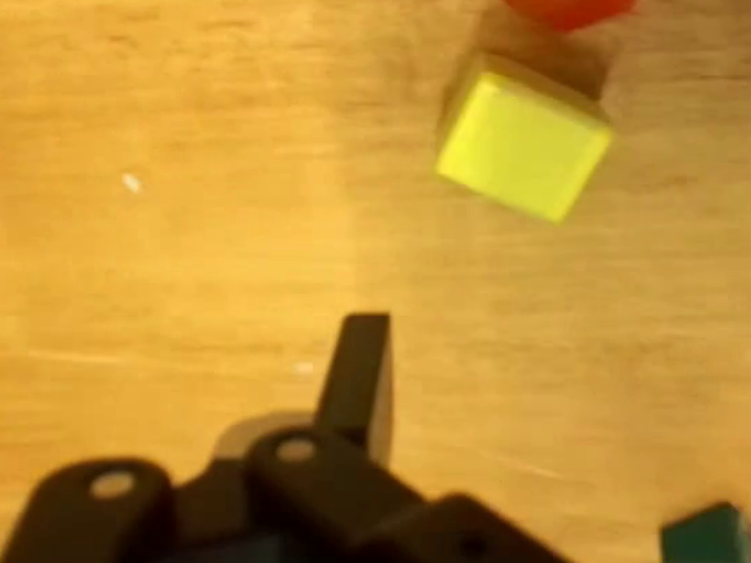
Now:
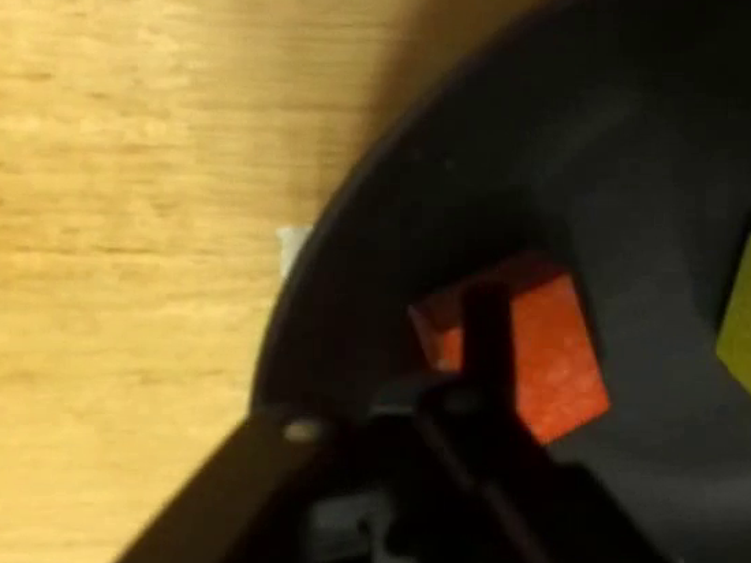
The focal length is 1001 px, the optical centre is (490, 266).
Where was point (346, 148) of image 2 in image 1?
out of view
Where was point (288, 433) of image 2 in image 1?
on the gripper
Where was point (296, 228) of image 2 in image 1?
out of view
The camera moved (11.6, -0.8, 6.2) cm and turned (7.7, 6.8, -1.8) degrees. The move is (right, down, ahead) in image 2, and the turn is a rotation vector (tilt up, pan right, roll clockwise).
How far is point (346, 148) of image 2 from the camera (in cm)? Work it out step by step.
In image 1: out of view, so can't triangulate
Depth ≈ 19.2 cm
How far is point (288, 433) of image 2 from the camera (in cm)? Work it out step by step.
In image 1: it moves with the camera, so can't triangulate
Depth ≈ 11.4 cm
